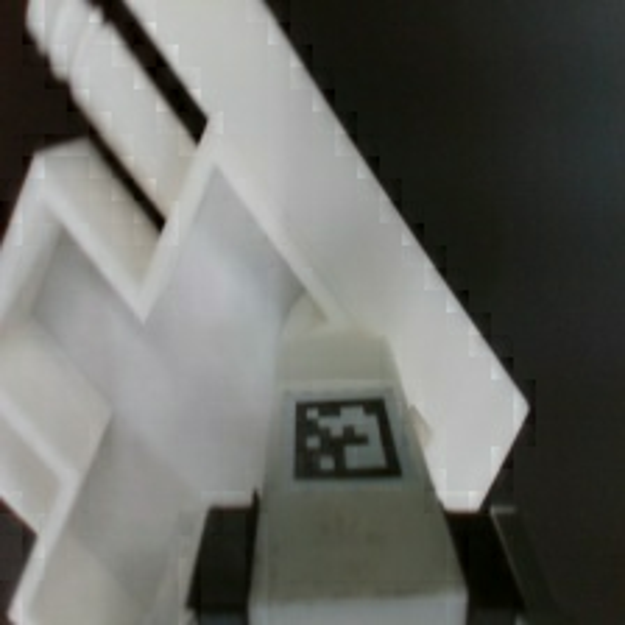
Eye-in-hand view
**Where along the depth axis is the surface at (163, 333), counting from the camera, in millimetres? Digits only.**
149

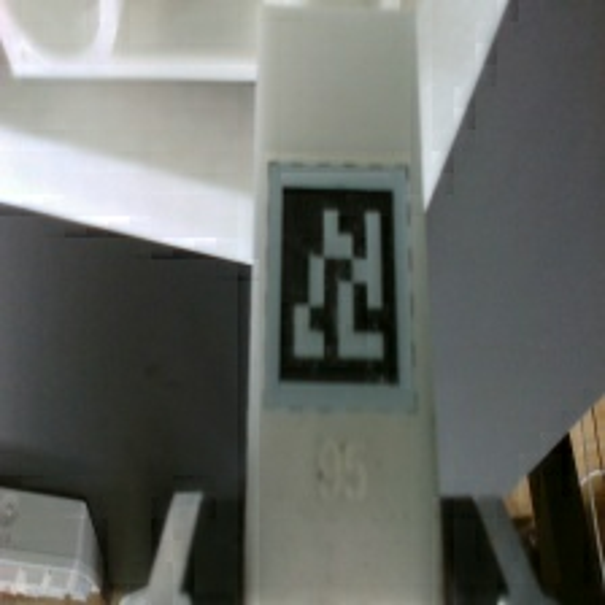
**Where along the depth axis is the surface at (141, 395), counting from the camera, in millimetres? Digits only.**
258

